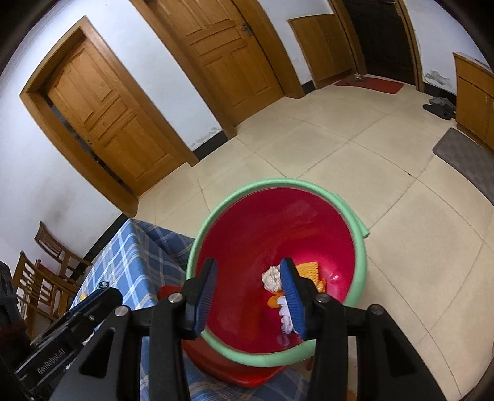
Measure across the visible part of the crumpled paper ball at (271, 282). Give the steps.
Real size ≈ 6.0 cm
Edge pixels: (270, 266), (272, 293)
Apparent size = √((272 - 270)² + (293 - 266)²) = 27 px
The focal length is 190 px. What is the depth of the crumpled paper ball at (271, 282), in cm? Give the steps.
Depth = focal length · real size / apparent size = 190 · 6.0 / 27 = 42.2 cm
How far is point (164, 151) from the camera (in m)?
1.737
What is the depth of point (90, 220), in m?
1.542
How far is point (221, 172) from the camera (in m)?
1.414
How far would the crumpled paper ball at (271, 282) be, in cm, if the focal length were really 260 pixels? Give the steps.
Depth = focal length · real size / apparent size = 260 · 6.0 / 27 = 57.8 cm
